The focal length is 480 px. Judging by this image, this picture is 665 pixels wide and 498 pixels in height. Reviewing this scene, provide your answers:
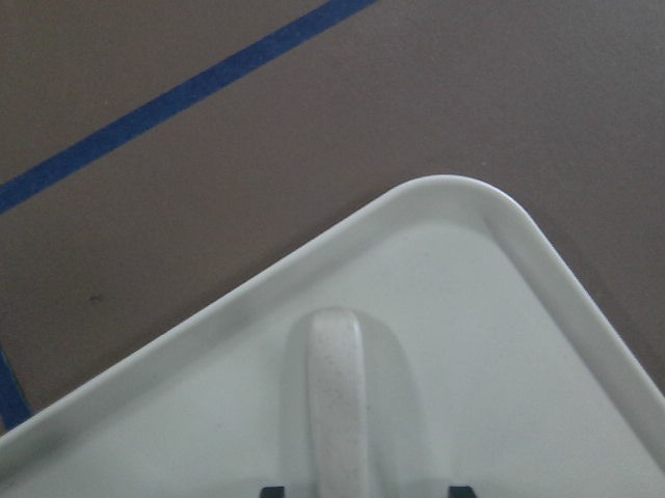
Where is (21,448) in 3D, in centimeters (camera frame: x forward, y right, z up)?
(15.9, -10.3, -6.5)

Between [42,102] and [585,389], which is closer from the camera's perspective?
[585,389]

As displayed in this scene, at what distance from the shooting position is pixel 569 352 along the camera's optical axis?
166 mm

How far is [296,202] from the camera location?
0.18 m

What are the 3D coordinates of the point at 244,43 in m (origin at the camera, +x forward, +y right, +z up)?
(0.189, -0.035, 0.082)

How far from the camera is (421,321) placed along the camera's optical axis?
0.551 feet

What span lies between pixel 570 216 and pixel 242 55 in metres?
0.14

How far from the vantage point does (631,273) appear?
171 mm

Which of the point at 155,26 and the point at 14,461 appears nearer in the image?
the point at 14,461

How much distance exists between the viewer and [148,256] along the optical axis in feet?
0.57

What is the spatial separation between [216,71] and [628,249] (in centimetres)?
16.7

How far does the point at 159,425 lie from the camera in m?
0.16

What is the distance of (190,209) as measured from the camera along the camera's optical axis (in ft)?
0.58

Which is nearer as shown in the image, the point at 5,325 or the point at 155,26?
the point at 5,325

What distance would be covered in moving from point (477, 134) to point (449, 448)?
0.11 meters

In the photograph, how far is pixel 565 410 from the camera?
16.2 centimetres

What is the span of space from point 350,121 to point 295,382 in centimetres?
9.8

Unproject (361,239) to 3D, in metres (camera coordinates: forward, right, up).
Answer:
(0.172, 0.010, 0.005)

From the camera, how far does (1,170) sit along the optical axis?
0.18 meters

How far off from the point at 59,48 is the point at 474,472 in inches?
8.65
